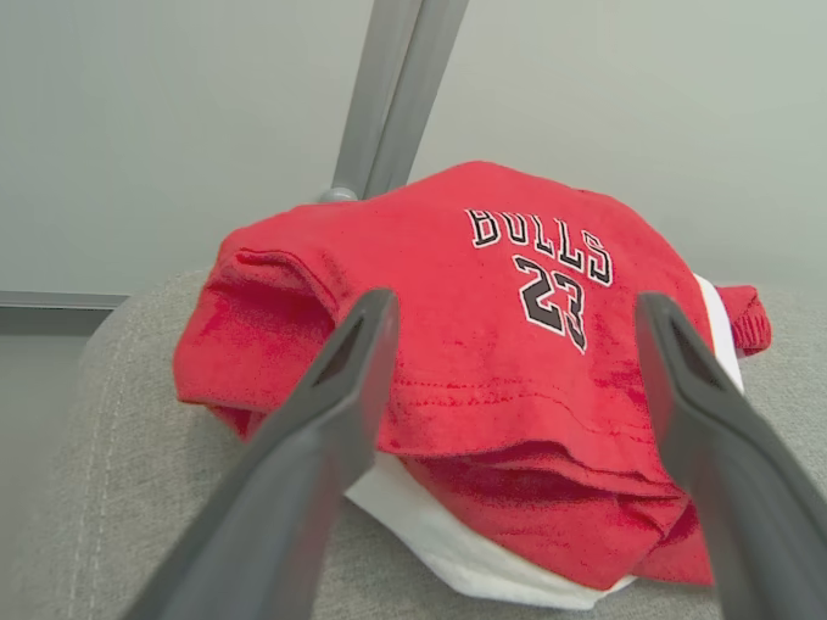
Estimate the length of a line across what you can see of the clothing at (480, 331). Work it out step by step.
True span: about 14.6 cm
Edges: (417, 556), (526, 173)
Apparent span = sqrt((526 - 417)^2 + (556 - 173)^2) = 398 px
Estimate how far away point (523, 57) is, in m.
0.584
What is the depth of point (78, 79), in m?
0.468
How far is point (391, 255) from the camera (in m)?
0.183
